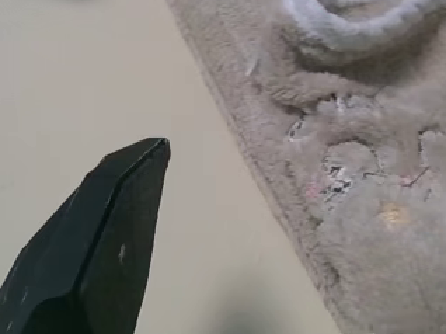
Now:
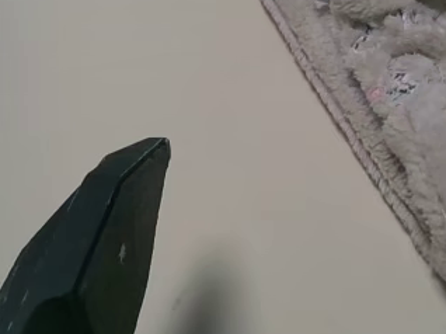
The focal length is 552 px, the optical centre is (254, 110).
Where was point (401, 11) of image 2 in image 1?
[335, 96]
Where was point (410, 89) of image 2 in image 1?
[344, 187]
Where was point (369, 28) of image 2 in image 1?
[304, 114]
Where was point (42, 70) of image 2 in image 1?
out of view
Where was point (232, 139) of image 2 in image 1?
[165, 246]
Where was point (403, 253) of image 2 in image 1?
out of view
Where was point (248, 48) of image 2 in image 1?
[186, 132]
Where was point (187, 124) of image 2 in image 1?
hidden
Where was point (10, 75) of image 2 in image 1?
out of view
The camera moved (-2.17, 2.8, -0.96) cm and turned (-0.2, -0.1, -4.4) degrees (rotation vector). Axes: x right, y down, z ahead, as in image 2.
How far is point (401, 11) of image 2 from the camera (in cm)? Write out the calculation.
Same point in image 1: (335, 96)
Lens distortion: small
Without the rotation = (335, 96) rotated by (0.2, 0.1, 4.4) degrees = (337, 100)
Disparity in y = 100 - 11 = 89 px
Pixels from centre = 100 - 110 = -10 px
Depth = (focal length · move down - pixels from centre · move ahead) / disparity = (552 · 2.8 - (-10) · (-0.96)) / 89 = (1545.6 - 9.6) / 89 = 1536 / 89 = 17.3 cm
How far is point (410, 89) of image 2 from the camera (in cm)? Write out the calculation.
Same point in image 1: (344, 187)
Lens distortion: small
Without the rotation = (344, 187) rotated by (0.2, 0.1, 4.4) degrees = (339, 192)
Disparity in y = 192 - 89 = 103 px
Pixels from centre = 192 - 110 = 82 px
Depth = (focal length · move down - pixels from centre · move ahead) / disparity = (552 · 2.8 - 82 · (-0.96)) / 103 = (1545.6 - (-78.72)) / 103 = 1624.32 / 103 = 15.8 cm
